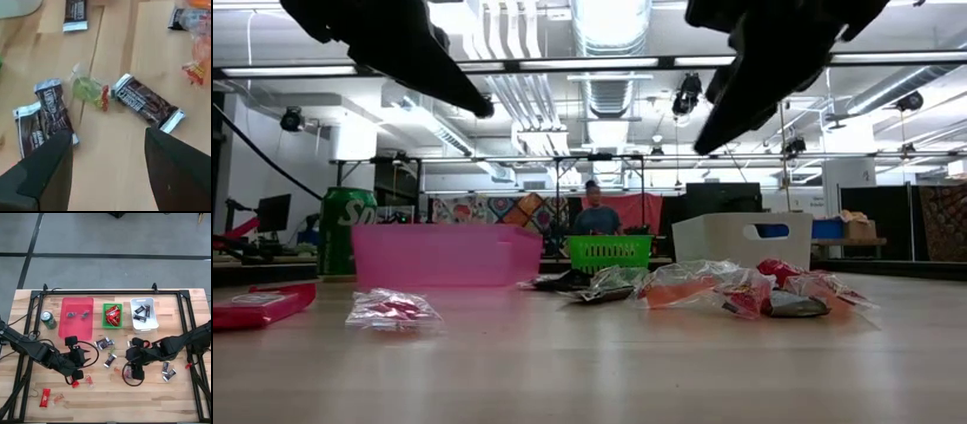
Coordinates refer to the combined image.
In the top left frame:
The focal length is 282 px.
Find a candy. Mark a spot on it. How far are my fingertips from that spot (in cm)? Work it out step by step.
Where the fingertips would meet: pixel (110, 139), depth: about 11.0 cm
Candy: pixel (146, 102), depth: about 27.1 cm
Forward = object depth - fingertip depth = 27.1 - 11.0 = 16.1 cm
Right of the fingertips: about 5.0 cm
Down from the fingertips: about -0.8 cm
Distance = sqrt(forward^2 + right^2 + down^2) = sqrt(16.1^2 + 5.0^2 + (-0.8)^2) = 16.9 cm
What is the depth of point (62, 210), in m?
0.084
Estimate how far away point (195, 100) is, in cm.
26.6
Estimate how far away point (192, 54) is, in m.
0.293
